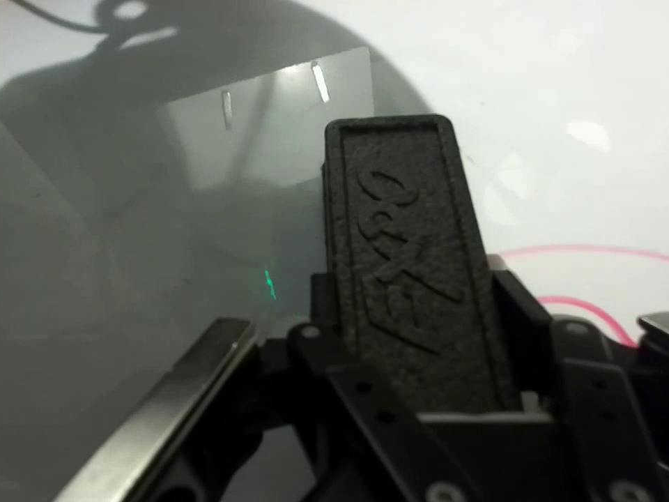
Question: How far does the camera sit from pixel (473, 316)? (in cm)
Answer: About 16.0 cm

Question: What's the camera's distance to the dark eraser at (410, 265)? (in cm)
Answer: About 16.9 cm

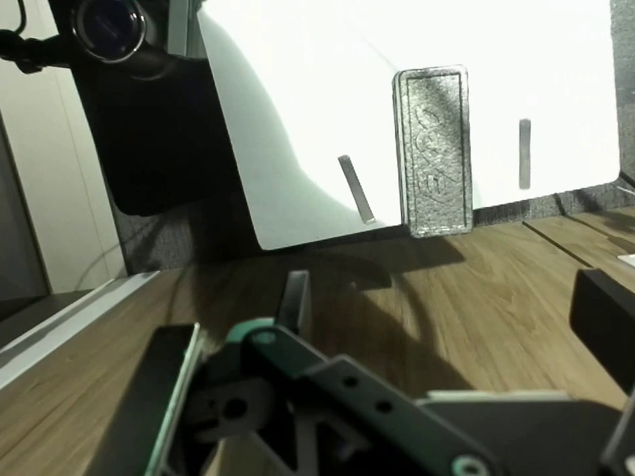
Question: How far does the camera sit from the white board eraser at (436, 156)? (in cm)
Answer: About 35.6 cm

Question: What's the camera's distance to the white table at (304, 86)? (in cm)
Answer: About 38.6 cm

